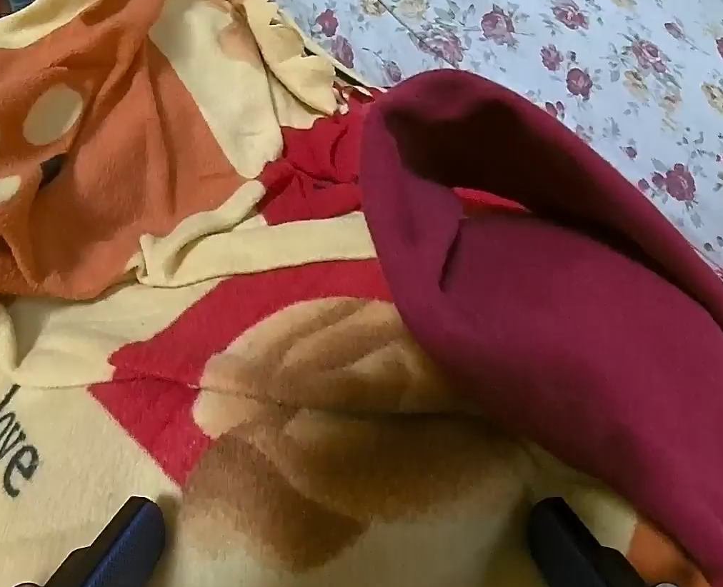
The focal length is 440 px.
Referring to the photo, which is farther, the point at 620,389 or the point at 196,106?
the point at 196,106

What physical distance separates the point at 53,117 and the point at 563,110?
0.986 ft

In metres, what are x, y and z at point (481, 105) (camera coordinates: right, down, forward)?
(0.037, -0.059, 0.124)

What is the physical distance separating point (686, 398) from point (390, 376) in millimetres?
96

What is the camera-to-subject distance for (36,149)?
15.5cm

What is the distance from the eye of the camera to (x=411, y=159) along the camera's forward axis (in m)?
0.129

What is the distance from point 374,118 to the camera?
4.59 inches

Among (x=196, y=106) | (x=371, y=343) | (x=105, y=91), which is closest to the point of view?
(x=371, y=343)

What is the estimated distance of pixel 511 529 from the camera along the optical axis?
8.9 cm

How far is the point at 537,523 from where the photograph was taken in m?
0.088

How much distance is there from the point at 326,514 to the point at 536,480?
5.5 cm

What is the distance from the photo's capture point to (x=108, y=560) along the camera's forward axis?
66mm

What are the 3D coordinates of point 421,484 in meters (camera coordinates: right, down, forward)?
(0.015, 0.044, 0.096)

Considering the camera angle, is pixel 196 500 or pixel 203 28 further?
pixel 203 28

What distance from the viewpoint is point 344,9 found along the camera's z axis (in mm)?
301

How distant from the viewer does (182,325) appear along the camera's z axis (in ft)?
0.492

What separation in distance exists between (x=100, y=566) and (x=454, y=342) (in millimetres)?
92

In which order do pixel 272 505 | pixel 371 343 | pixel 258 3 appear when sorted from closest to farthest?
pixel 272 505
pixel 371 343
pixel 258 3

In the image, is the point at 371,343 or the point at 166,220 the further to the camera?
the point at 166,220

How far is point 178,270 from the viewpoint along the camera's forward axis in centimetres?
17.8

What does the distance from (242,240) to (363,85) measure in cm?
18.7

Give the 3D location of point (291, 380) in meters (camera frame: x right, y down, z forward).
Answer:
(-0.021, 0.026, 0.128)

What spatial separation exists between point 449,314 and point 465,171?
0.226ft
